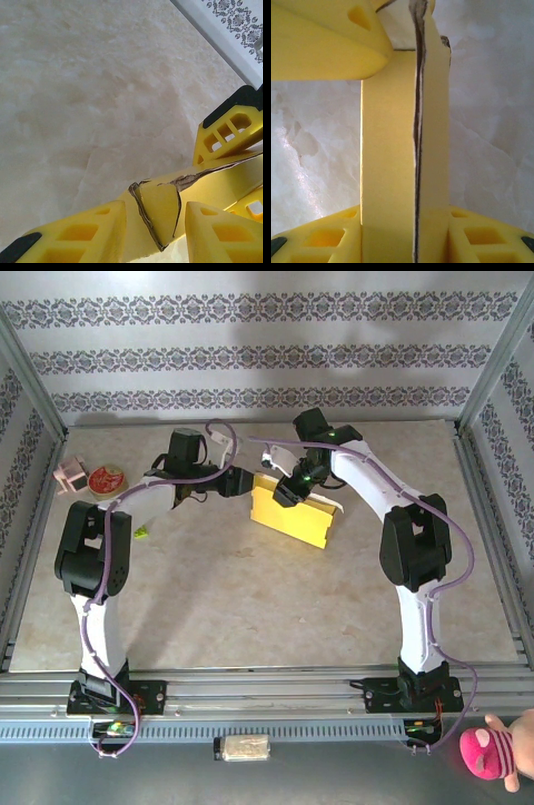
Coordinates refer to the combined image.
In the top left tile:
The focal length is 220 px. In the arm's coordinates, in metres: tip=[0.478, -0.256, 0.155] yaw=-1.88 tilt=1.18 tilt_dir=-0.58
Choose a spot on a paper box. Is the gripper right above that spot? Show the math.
Paper box: pixel (226, 189)
Where the gripper would land: (155, 212)
Error right in the picture: about 0.046 m
Error up in the picture: about 0.020 m
Picture right, in the arm's axes = (cos(yaw), sin(yaw)) = (cos(-1.88), sin(-1.88)) = (-0.304, -0.953)
Picture up, in the arm's axes = (-sin(yaw), cos(yaw)) = (0.953, -0.304)
Move = error right * picture right + error up * picture up = 0.046 * (-0.304, -0.953) + 0.020 * (0.953, -0.304) = (0.005, -0.050) m
Goal = tip + move = (0.478, -0.256) + (0.005, -0.050) = (0.483, -0.306) m
Length of the move = sqrt(0.005^2 + (-0.050)^2) = 0.050 m
Lined up (within 0.02 m)? 0.050 >= 0.02, so no
